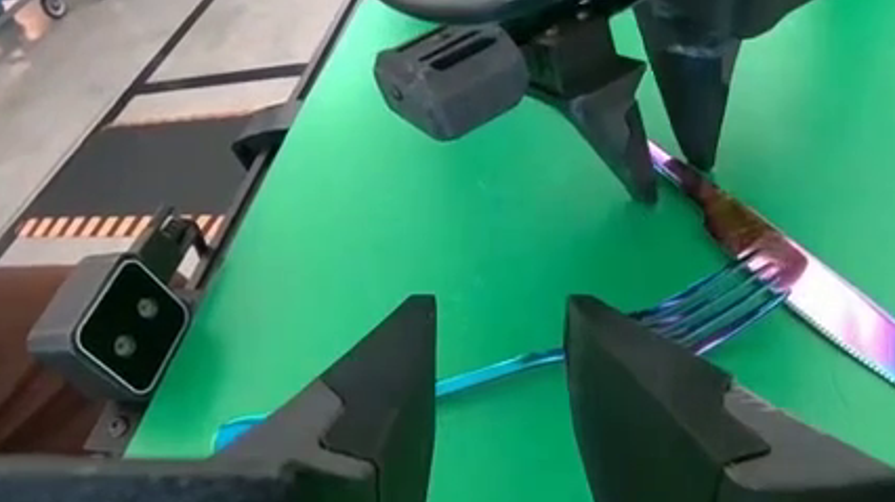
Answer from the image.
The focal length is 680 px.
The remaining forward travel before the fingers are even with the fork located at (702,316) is 103 mm.
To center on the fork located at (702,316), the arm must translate right.
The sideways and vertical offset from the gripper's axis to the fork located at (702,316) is 77 mm to the right and 59 mm down.
